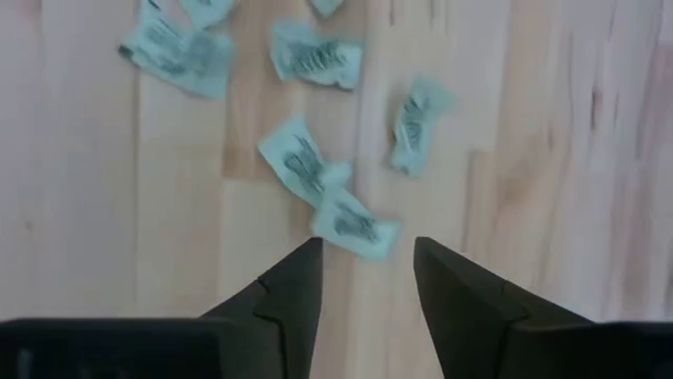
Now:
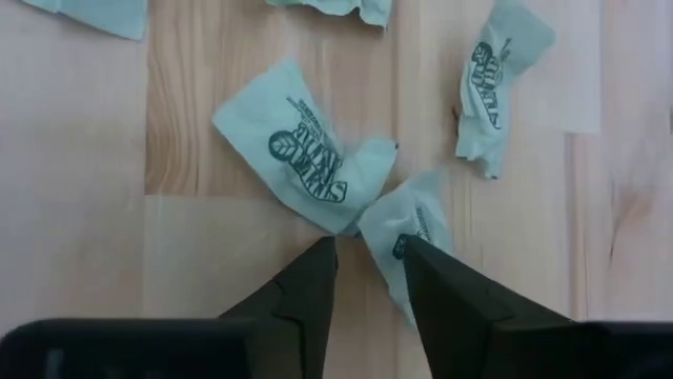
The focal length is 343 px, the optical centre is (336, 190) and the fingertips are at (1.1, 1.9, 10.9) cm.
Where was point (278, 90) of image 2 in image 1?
[290, 132]
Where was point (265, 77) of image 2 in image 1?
[284, 126]
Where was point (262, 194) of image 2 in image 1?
[280, 186]
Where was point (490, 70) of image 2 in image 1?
[415, 114]
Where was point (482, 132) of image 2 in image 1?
[406, 152]
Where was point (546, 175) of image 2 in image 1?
[452, 176]
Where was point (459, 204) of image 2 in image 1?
[392, 192]
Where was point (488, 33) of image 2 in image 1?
[414, 94]
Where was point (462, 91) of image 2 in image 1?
[396, 127]
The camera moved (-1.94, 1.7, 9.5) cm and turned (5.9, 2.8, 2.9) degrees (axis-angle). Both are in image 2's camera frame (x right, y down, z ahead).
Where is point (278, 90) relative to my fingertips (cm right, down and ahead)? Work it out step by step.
In image 1: (290, 132)
Lens distortion: small
Corrected for the turn = (290, 132) rotated by (-5.9, -2.8, -2.9) degrees = (271, 170)
Parallax in y = 170 − 90 = 80 px
Pixels from centre = 170 − 190 = -20 px
Depth = (focal length × move down − pixels from centre × move ahead) ÷ parallax = (343 × 1.7 − (-20) × 9.5) ÷ 80 = (583.1 − (-190)) ÷ 80 = 773.1 ÷ 80 = 9.7 cm
Right of the camera = (x − centre x) × depth ÷ focal length = (278 − 336) × 9.7 ÷ 343 = -1.6 cm
Down from the camera = (y − centre y) × depth ÷ focal length = (90 − 190) × 9.7 ÷ 343 = -2.8 cm
From the fingertips = (right, down, depth) − fingertips = (-1.6, -2.8, 9.7) − (1.1, 1.9, 10.9) = (-2.7, -4.7, -1.2) cm
Is that point where the fingertips would close? no
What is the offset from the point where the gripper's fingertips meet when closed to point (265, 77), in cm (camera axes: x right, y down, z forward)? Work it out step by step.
In image 1: (284, 126)
Lens distortion: small
Corrected for the turn = (284, 126) rotated by (-5.9, -2.8, -2.9) degrees = (265, 165)
Parallax in y = 165 − 77 = 88 px
Pixels from centre = 165 − 190 = -25 px
Depth = (focal length × move down − pixels from centre × move ahead) ÷ parallax = (343 × 1.7 − (-25) × 9.5) ÷ 88 = (583.1 − (-237.5)) ÷ 88 = 820.6 ÷ 88 = 9.3 cm
Right of the camera = (x − centre x) × depth ÷ focal length = (265 − 336) × 9.3 ÷ 343 = -1.9 cm
Down from the camera = (y − centre y) × depth ÷ focal length = (77 − 190) × 9.3 ÷ 343 = -3.1 cm
From the fingertips = (right, down, depth) − fingertips = (-1.9, -3.1, 9.3) − (1.1, 1.9, 10.9) = (-3.0, -5.0, -1.6) cm
Is that point where the fingertips would close? no
